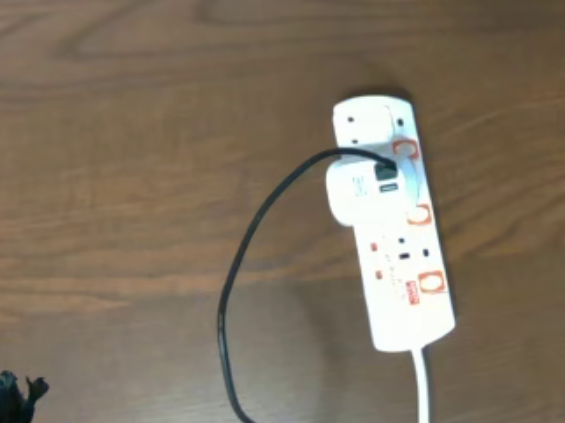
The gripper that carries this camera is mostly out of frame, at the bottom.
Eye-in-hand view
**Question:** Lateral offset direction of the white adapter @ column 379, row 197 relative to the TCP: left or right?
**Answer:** right

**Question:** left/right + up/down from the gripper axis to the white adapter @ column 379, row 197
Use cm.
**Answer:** right by 5.9, then down by 10.4

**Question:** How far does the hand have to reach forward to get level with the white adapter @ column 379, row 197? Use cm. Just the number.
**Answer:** 31.9

